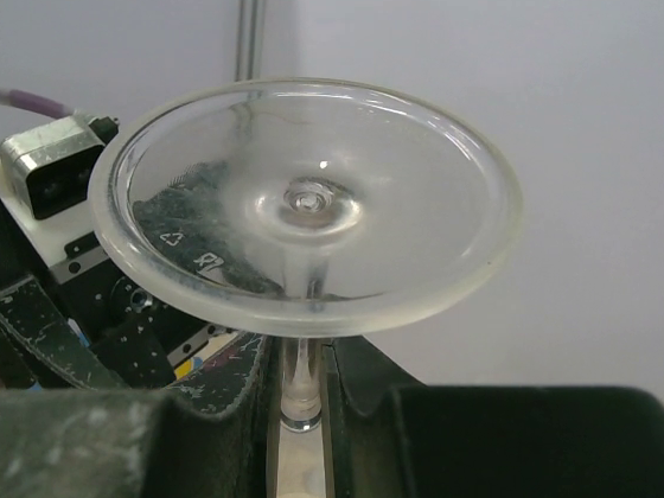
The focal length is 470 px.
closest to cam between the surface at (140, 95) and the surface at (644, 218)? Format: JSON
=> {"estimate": "surface at (644, 218)"}
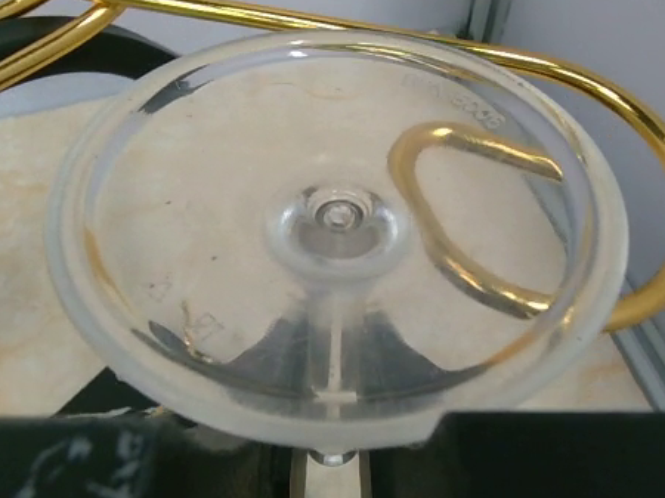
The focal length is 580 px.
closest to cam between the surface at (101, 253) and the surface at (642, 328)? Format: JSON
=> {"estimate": "surface at (101, 253)"}
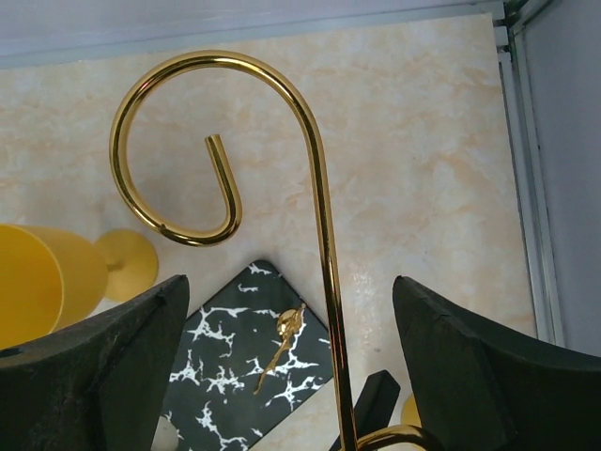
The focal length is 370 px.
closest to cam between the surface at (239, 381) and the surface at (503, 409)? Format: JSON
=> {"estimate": "surface at (503, 409)"}
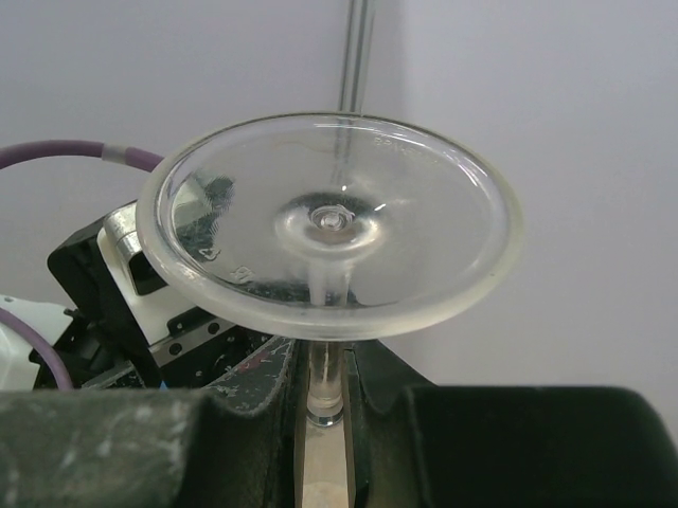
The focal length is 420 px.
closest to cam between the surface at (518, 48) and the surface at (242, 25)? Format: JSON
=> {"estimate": "surface at (518, 48)"}
